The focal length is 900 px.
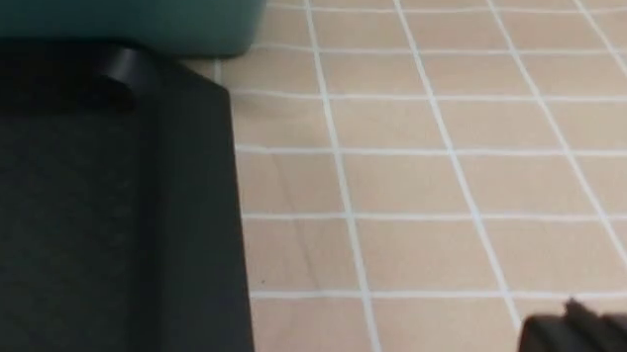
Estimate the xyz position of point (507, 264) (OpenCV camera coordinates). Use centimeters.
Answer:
(6.9, 3.1, 32.6)

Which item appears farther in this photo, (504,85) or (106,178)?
(504,85)

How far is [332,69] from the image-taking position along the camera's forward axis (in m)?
0.416

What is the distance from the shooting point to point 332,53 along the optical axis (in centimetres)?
42.6

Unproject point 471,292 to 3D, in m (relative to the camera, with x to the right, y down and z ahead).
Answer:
(0.054, 0.040, 0.314)

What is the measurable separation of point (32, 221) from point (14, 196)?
16 millimetres

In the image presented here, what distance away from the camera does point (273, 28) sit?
44.0 cm

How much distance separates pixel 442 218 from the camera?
1.125 ft

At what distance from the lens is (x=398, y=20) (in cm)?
45.5

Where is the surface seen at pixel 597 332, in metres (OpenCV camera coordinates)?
(0.032, 0.018, 0.105)

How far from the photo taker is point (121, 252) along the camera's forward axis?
1.005ft

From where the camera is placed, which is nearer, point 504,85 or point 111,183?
point 111,183

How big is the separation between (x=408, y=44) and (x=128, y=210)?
177 mm

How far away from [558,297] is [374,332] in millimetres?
67

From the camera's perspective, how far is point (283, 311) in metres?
0.300

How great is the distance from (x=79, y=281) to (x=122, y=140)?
7.9 centimetres

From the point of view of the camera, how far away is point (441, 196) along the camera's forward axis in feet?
1.159

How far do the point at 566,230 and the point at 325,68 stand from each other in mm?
135

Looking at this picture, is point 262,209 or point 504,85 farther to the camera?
point 504,85

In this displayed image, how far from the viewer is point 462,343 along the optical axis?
0.296 metres
